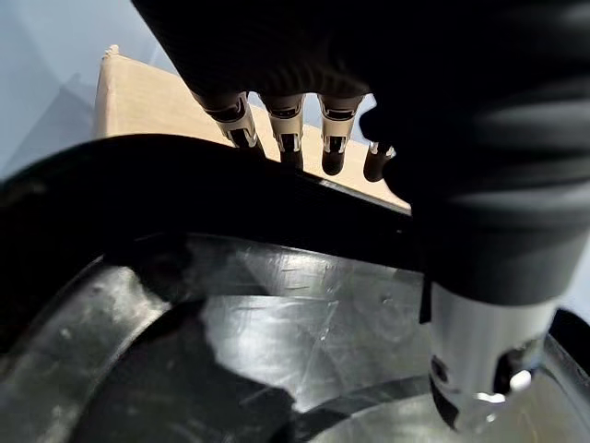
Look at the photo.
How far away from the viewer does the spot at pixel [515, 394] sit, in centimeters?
7.6 cm

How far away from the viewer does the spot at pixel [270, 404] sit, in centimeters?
12.1 cm

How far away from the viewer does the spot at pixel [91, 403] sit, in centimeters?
9.9 cm

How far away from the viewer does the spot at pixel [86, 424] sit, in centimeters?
9.6 cm

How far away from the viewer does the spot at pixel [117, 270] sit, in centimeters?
12.6 cm

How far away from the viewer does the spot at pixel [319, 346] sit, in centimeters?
14.2 cm

